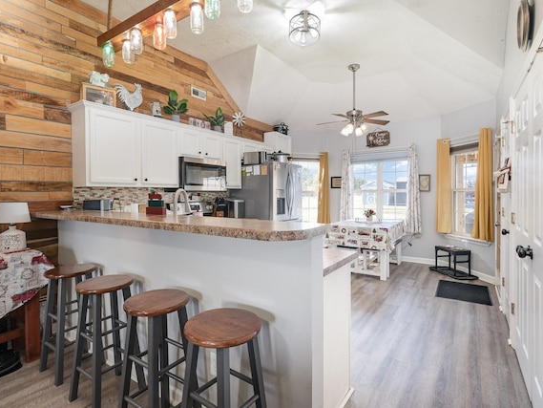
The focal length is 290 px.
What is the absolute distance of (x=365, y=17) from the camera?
323 centimetres

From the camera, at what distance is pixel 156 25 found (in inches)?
78.2

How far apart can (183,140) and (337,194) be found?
368 centimetres

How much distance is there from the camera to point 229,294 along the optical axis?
5.05 feet

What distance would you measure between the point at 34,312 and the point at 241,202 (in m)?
2.81

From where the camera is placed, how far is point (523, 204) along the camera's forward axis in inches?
77.3

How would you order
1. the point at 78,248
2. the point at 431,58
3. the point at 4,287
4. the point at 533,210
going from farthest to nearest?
the point at 431,58, the point at 78,248, the point at 4,287, the point at 533,210

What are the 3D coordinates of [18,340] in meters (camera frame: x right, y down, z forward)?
(-2.16, 1.17, 2.42)

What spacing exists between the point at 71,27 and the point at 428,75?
15.4ft

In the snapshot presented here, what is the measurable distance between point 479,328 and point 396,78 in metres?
3.83

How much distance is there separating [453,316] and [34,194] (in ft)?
14.4

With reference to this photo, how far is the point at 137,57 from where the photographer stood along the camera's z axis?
3.45 meters

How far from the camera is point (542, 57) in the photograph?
1.52 m

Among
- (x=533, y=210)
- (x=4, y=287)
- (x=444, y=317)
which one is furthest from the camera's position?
(x=444, y=317)

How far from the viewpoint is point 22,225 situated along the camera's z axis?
103 inches

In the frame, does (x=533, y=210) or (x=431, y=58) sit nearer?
(x=533, y=210)

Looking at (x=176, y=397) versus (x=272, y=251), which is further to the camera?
(x=176, y=397)

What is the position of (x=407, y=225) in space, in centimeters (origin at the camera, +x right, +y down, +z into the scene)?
(254, 41, 541)

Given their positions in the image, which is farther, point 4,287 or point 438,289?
point 438,289

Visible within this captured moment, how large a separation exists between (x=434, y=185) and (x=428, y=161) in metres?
0.45

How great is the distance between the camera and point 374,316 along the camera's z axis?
3.09m

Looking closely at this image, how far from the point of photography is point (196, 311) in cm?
168

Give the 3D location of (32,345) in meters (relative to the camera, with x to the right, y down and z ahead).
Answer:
(-1.93, 1.14, 2.29)
